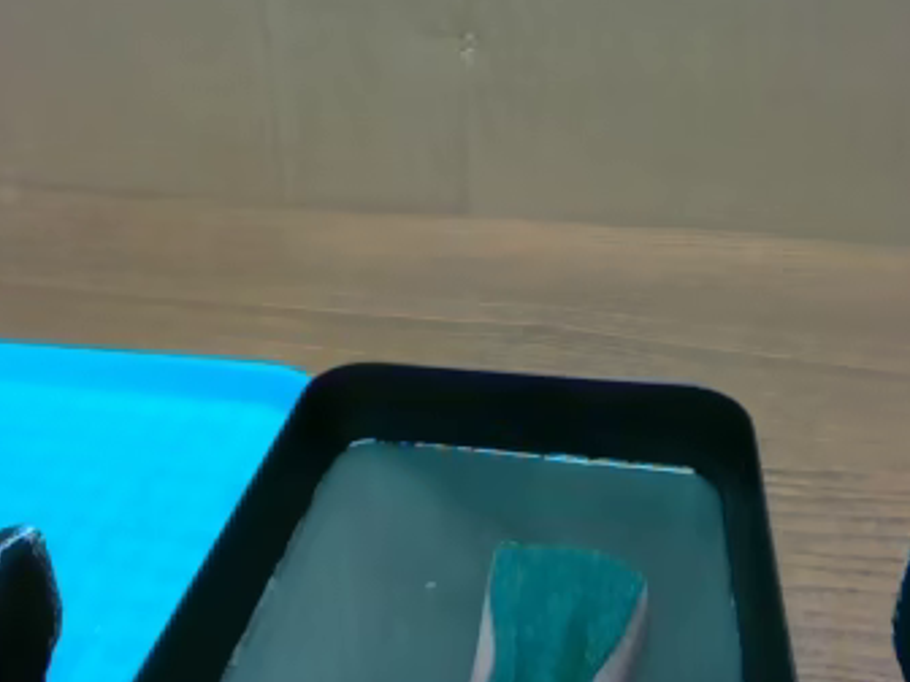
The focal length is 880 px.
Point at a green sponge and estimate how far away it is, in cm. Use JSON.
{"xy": [567, 596], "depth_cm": 28.9}
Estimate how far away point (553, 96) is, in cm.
61.2
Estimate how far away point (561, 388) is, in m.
0.384
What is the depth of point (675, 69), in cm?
58.6
